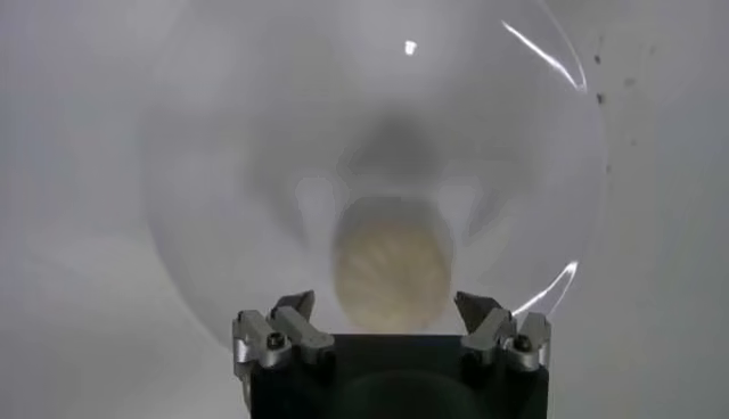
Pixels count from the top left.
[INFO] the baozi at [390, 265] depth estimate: 26.7 cm
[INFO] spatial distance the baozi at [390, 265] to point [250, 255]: 10.0 cm
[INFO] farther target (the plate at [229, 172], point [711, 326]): point [711, 326]
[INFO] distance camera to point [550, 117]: 27.0 cm
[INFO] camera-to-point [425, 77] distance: 26.8 cm
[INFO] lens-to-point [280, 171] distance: 26.0 cm
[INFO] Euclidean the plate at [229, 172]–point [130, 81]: 9.3 cm
